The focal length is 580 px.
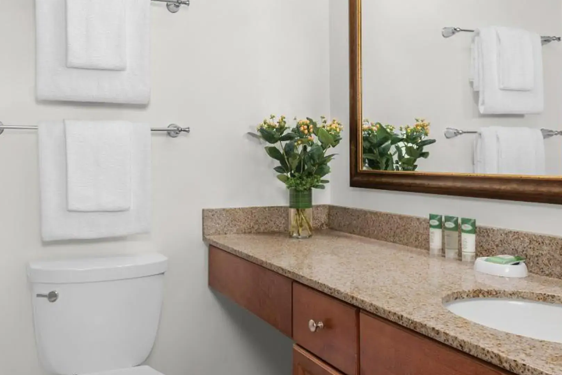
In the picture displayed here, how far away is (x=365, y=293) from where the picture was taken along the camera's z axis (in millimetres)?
1298

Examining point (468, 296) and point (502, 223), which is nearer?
point (468, 296)

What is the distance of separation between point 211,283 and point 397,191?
768mm

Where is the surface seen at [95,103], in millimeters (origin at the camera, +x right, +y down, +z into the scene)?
(-651, -294, 1990)

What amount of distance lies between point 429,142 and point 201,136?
2.72 ft

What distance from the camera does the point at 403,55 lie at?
2.03 metres

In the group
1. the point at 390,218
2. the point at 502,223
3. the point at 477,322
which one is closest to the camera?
the point at 477,322

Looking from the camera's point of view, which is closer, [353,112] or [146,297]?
[146,297]

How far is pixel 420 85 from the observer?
198cm

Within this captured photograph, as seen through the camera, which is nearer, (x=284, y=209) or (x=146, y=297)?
(x=146, y=297)

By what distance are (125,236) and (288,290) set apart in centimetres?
73

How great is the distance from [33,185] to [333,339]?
1144 mm

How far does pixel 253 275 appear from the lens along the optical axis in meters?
1.83

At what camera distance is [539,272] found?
60.6 inches

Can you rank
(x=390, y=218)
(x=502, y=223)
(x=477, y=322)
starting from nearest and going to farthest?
(x=477, y=322) → (x=502, y=223) → (x=390, y=218)

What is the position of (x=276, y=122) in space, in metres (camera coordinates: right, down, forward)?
(-0.02, -0.26, 2.30)

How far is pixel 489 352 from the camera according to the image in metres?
0.95

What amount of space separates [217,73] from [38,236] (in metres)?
0.88

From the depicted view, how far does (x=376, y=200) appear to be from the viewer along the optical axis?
86.0 inches

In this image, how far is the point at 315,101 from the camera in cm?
242

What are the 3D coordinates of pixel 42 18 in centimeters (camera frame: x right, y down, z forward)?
(-79, -56, 186)

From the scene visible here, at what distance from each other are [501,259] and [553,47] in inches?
21.8

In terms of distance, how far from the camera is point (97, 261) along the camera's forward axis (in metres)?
1.92
